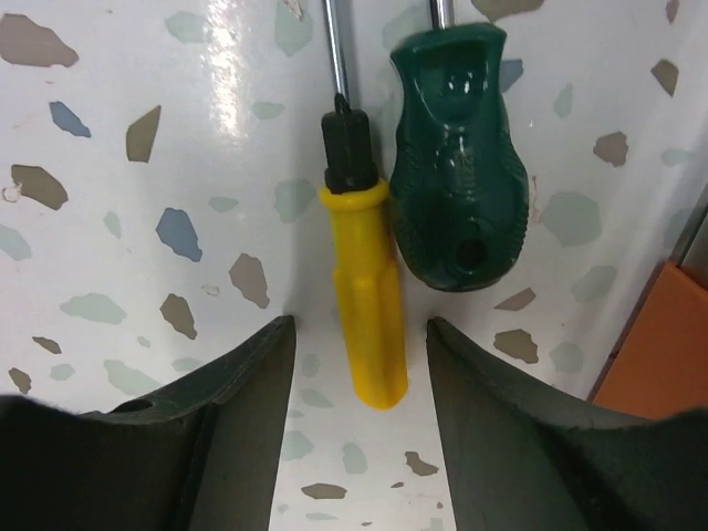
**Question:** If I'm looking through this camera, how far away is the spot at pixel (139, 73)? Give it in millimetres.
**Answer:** Depth: 113 millimetres.

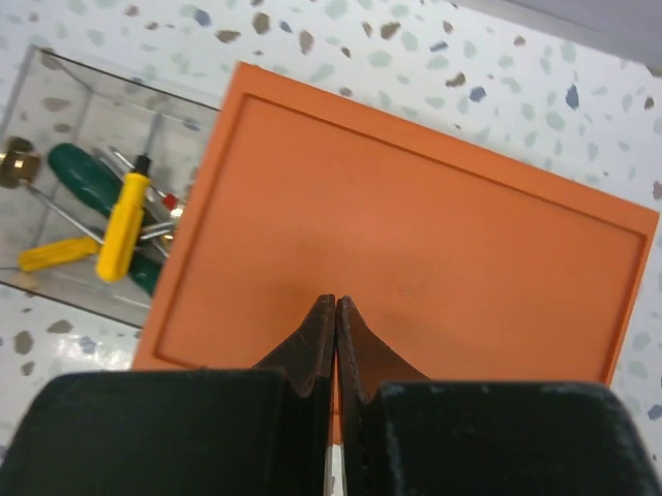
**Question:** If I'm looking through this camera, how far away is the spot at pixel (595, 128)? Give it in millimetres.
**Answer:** Depth: 367 millimetres.

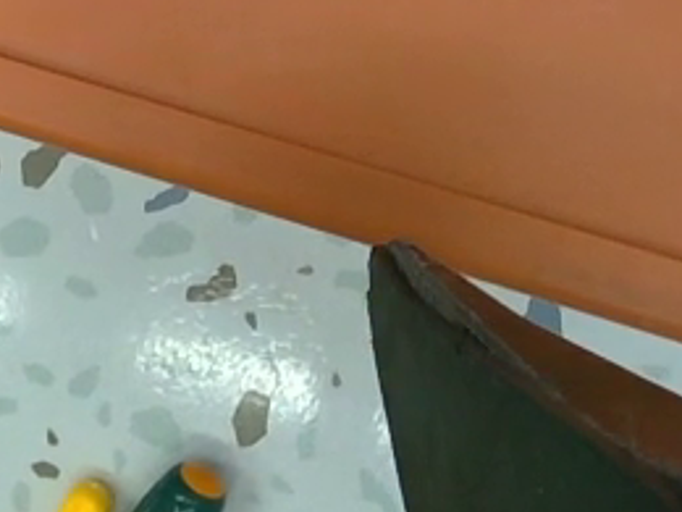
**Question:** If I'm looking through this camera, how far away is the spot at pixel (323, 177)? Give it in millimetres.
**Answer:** Depth: 200 millimetres.

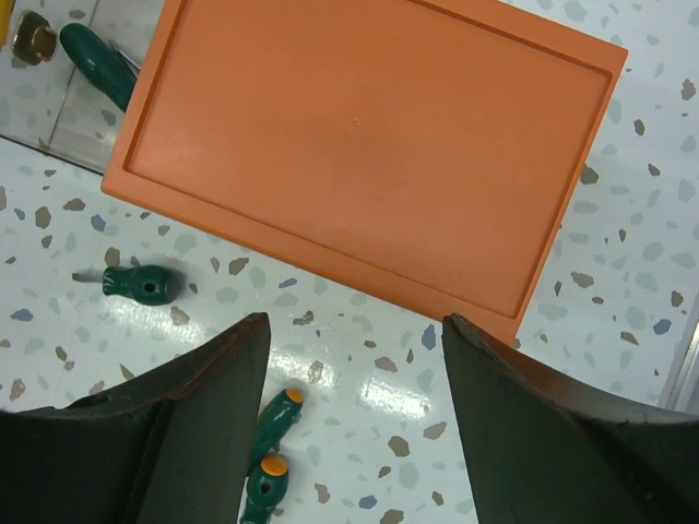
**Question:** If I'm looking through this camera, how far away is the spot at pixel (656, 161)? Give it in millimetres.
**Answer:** Depth: 361 millimetres.

